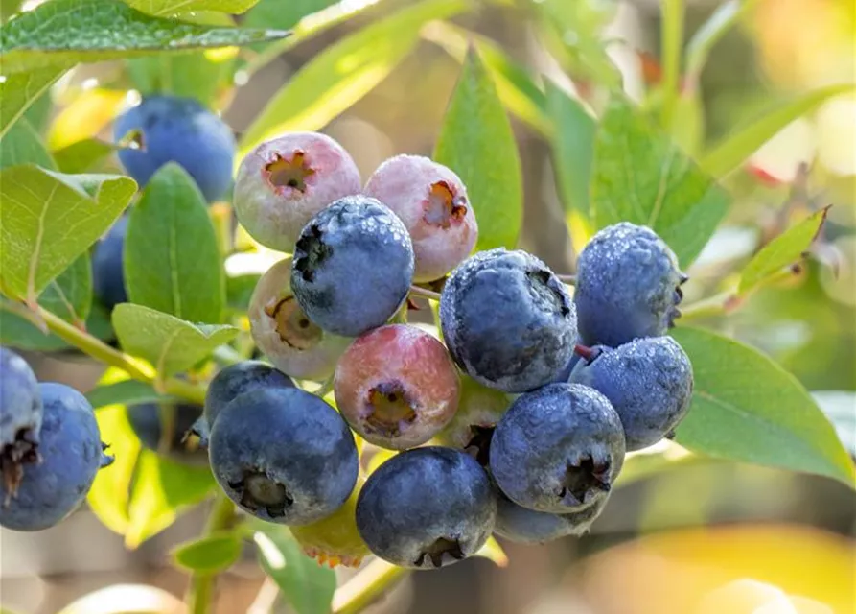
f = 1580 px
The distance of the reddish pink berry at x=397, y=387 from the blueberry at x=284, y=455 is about 1.3 centimeters.
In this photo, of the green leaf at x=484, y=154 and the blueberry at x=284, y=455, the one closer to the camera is the blueberry.
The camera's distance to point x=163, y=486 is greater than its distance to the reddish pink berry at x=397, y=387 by 7.4 centimeters.
